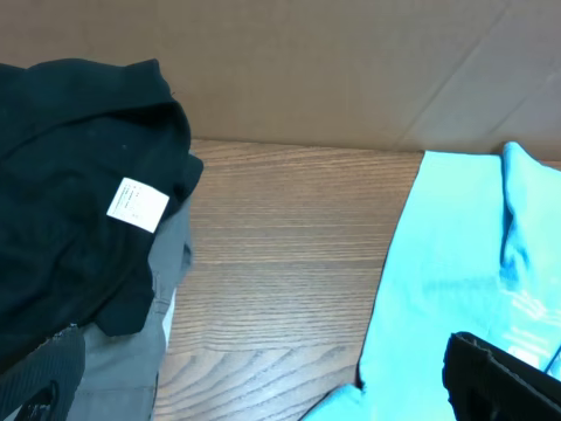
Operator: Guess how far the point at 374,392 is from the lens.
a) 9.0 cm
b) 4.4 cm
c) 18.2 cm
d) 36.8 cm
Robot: d) 36.8 cm
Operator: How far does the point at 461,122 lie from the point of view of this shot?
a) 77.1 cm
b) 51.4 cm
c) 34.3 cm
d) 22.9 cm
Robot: b) 51.4 cm
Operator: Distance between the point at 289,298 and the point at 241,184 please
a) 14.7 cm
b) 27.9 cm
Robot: a) 14.7 cm
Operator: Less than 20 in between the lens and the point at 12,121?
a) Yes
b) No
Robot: a) Yes
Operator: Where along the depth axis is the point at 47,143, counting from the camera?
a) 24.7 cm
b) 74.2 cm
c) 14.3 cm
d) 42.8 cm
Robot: a) 24.7 cm
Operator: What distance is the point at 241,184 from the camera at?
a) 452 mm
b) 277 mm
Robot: a) 452 mm
